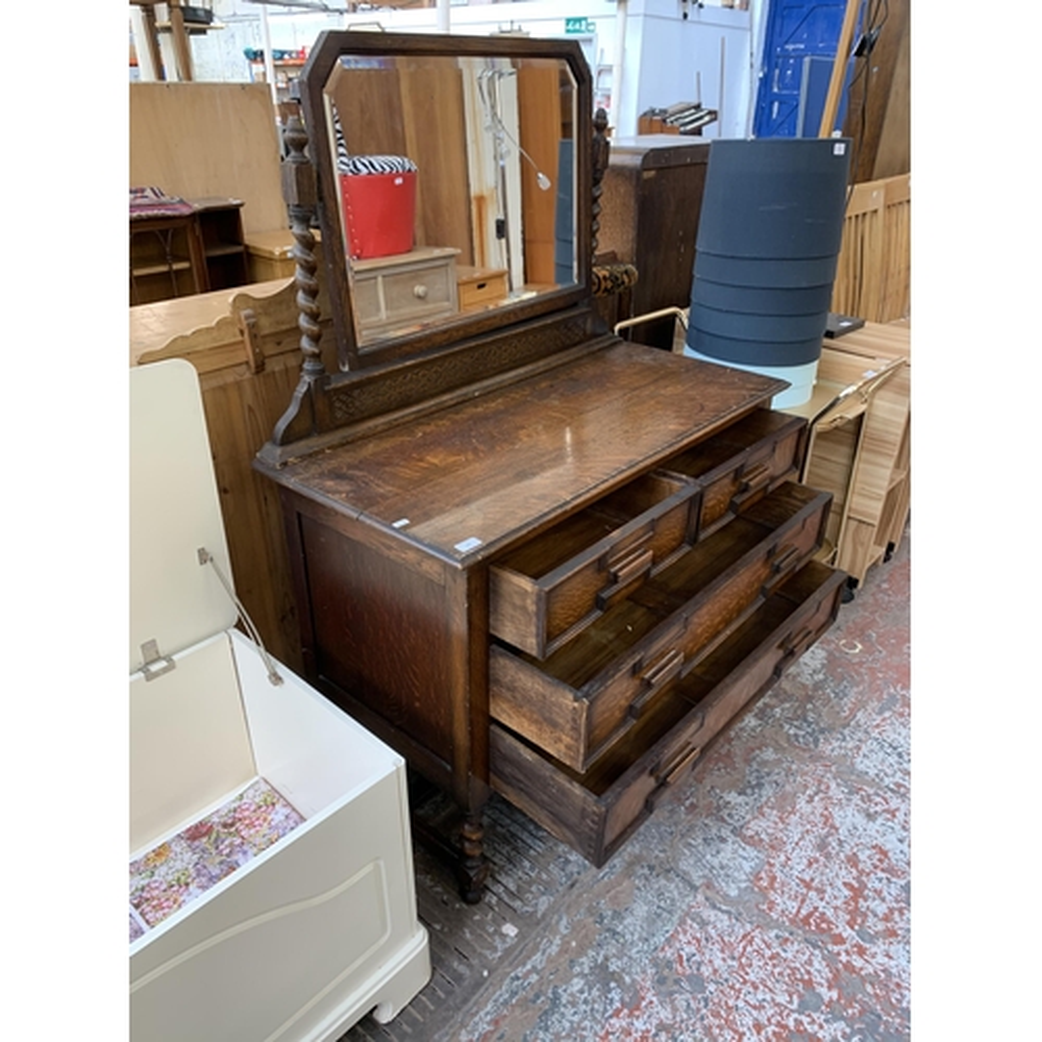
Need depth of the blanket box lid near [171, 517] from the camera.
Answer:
1.69 metres.
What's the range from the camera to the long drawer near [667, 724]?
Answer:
1.82 metres.
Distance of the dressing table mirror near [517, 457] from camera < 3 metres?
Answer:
Yes.
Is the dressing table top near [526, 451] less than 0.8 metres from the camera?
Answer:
No.
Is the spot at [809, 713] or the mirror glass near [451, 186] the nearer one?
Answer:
The mirror glass near [451, 186].
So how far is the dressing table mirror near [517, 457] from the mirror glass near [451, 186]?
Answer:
0.49 metres.
